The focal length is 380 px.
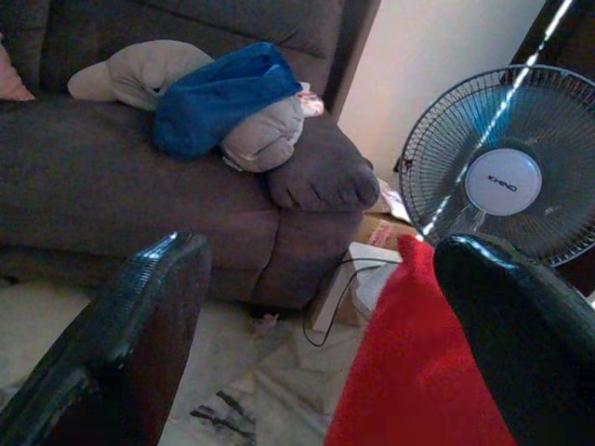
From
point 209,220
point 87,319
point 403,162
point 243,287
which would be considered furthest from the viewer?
point 243,287

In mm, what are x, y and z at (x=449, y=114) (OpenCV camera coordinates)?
(248, -182, 622)

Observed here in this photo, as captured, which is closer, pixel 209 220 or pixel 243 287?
pixel 209 220

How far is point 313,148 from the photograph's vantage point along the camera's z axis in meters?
0.953

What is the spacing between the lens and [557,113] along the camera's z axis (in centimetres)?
54.9

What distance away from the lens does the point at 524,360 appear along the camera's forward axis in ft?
0.225

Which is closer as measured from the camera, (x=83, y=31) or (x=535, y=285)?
(x=535, y=285)

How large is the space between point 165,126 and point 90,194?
0.729ft

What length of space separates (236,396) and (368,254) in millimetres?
493

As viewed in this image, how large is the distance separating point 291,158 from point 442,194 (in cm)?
40.0

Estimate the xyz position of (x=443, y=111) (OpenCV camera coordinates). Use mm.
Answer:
(239, -188, 623)

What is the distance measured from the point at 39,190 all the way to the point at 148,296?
859 millimetres

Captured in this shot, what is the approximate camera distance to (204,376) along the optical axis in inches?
36.64

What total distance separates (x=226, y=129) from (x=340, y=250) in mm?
427

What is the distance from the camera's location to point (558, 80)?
54.7 cm

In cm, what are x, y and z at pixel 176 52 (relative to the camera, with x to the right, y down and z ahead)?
(-33.9, -46.4, 100.8)

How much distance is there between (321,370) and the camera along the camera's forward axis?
1058mm

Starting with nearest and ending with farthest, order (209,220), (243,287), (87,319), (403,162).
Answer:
(87,319) < (403,162) < (209,220) < (243,287)

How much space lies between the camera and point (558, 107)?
54.8cm

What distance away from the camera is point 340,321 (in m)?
1.223

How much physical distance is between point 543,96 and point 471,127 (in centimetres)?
10.5

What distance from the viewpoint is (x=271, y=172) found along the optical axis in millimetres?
927

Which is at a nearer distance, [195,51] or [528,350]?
[528,350]
